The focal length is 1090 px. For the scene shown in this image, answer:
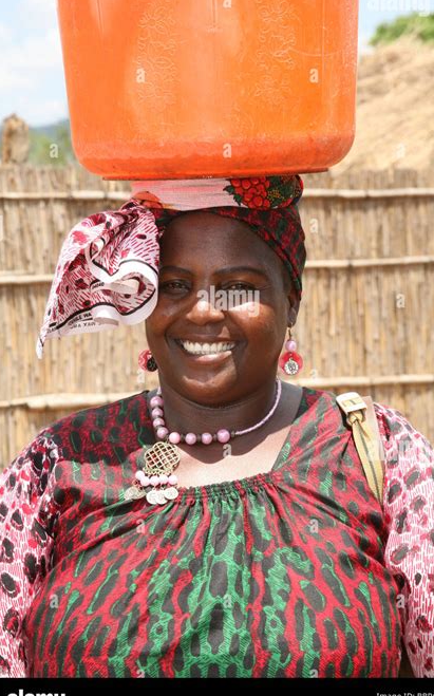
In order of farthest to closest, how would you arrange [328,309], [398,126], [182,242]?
1. [398,126]
2. [328,309]
3. [182,242]

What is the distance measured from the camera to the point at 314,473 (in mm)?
2243

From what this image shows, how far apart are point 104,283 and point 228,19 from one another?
0.59 meters

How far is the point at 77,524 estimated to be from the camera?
2.26 metres

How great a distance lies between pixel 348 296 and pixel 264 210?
14.0 feet

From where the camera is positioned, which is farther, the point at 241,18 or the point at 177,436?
the point at 177,436

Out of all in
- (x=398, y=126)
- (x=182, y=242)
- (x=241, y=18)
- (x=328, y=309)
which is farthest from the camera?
(x=398, y=126)

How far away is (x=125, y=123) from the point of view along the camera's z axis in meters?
2.01

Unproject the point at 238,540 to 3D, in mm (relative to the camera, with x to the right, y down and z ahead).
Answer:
(41, 376, 2143)

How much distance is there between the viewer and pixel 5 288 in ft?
19.5

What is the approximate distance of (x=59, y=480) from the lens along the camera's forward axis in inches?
90.4

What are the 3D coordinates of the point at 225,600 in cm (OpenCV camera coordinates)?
(2, 47, 206)

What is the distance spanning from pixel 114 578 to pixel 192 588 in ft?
0.56

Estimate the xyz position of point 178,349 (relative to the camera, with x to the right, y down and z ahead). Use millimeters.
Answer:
(-79, 2, 2257)

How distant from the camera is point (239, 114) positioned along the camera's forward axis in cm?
196

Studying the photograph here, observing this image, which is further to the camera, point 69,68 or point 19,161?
point 19,161

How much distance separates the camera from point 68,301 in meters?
2.26

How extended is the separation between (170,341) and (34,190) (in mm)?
3910

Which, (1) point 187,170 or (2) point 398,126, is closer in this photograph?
(1) point 187,170

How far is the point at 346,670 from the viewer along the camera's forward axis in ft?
6.73

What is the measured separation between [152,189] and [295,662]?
3.19 feet

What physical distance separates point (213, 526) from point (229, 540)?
5cm

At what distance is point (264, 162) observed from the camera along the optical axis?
6.64 feet
